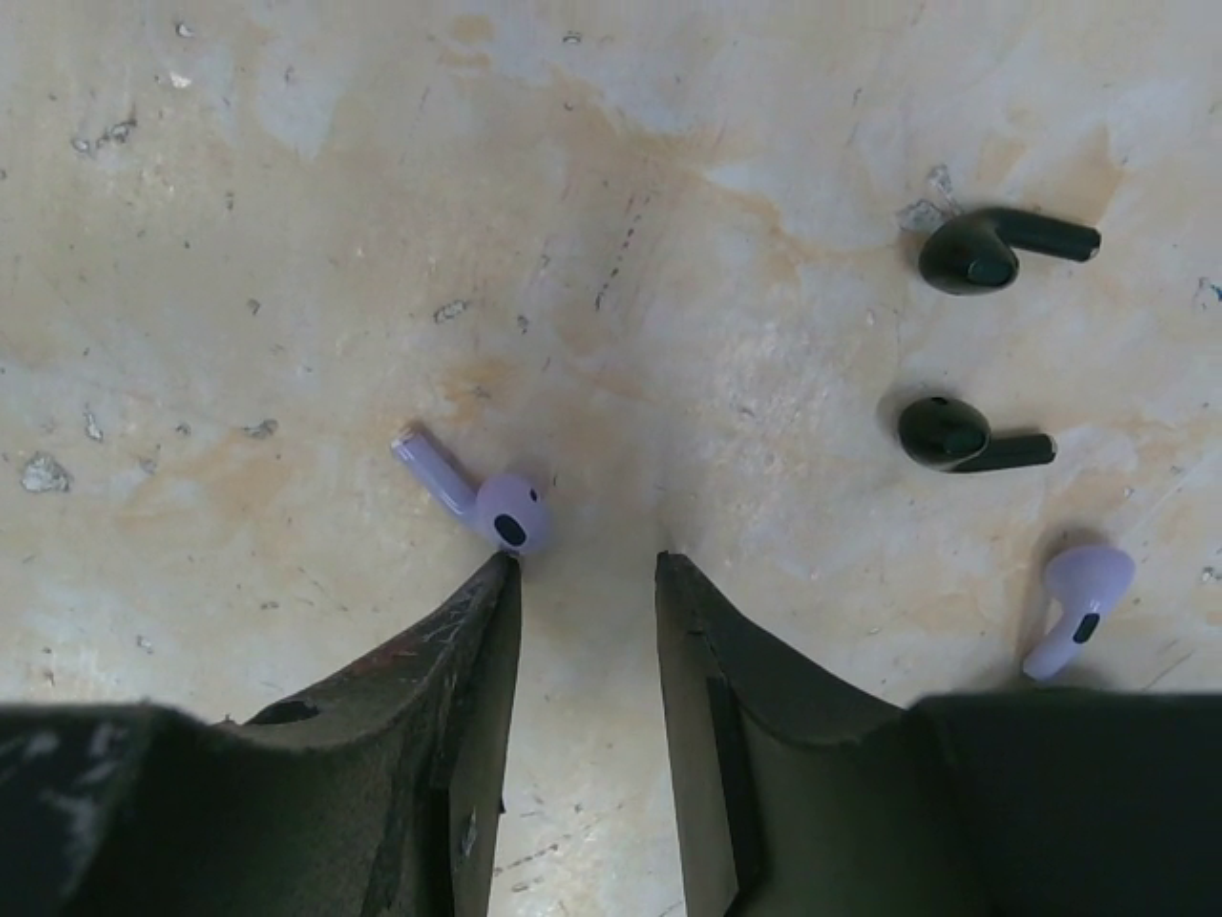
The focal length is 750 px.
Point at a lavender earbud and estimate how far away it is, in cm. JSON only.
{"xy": [506, 511], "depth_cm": 14.2}
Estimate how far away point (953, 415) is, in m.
0.134
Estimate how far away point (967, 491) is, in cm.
15.0
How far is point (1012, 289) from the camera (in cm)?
13.6
